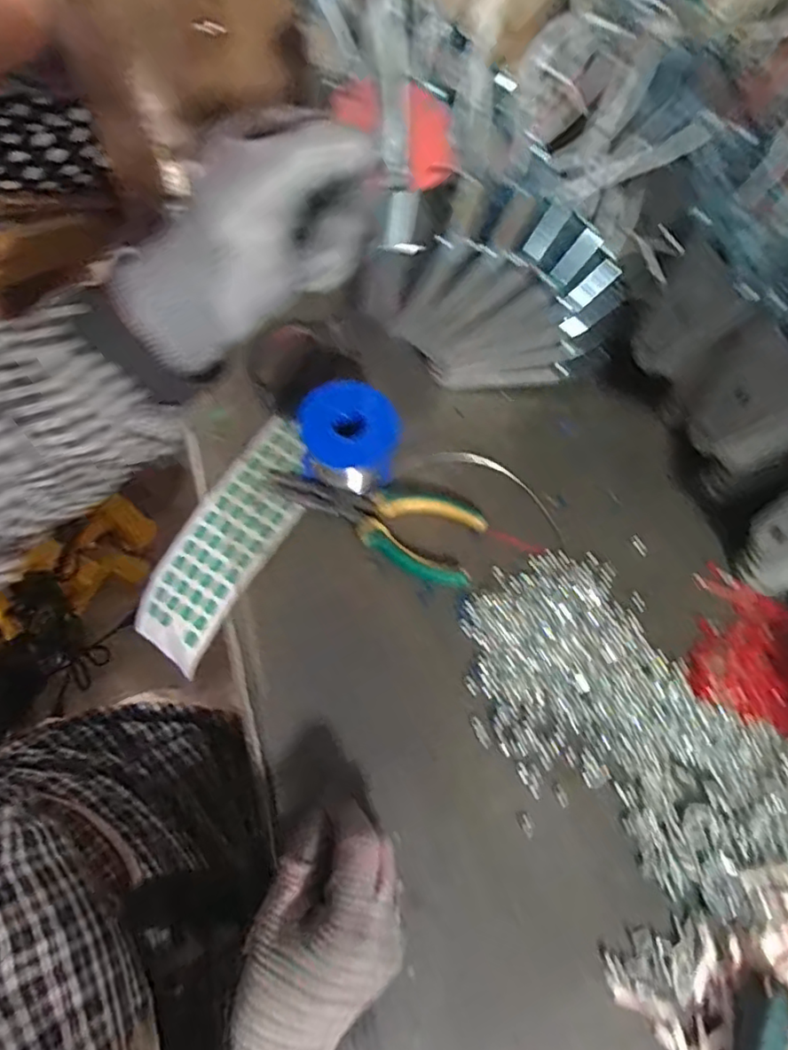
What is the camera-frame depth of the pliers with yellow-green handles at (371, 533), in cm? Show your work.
Edges: (271, 473), (468, 586)
Real size across the view ≈ 16.2 cm
Apparent size = sqrt((468 - 271)^2 + (586 - 473)^2) = 227 px
Focal length ≈ 620 px
Depth = focal length * real size / apparent size = 620 * 16.2 / 227 = 44.2 cm
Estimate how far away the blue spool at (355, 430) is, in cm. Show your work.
Edges: (358, 381), (358, 494)
Real size across the view ≈ 7.9 cm
Apparent size = 494 - 381 = 113 px
Depth = focal length * real size / apparent size = 620 * 7.9 / 113 = 43.3 cm
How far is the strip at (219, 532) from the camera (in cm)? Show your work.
Edges: (295, 426), (149, 642)
Real size across the view ≈ 18.9 cm
Apparent size = sqrt((295 - 149)^2 + (642 - 426)^2) = 261 px
Depth = focal length * real size / apparent size = 620 * 18.9 / 261 = 44.9 cm
